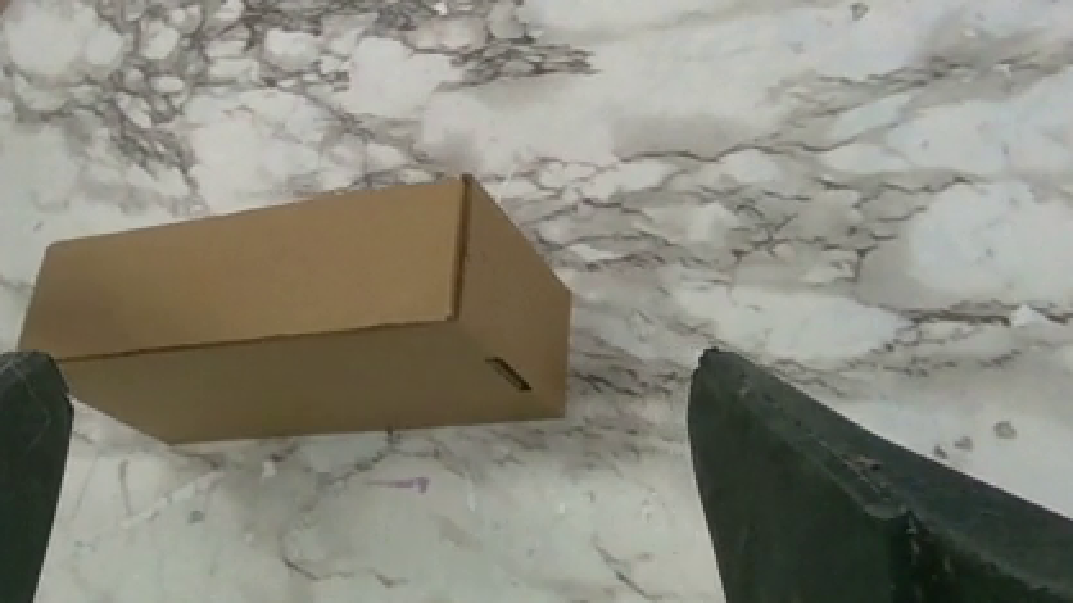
### Suppose the box near (355, 309) moved straight down the image without any sideways drift. Would it end up in the right half of the frame?
No

### If this image were projected onto a see-through screen, is the box near (355, 309) on the left or right for viewers behind the screen?
Right

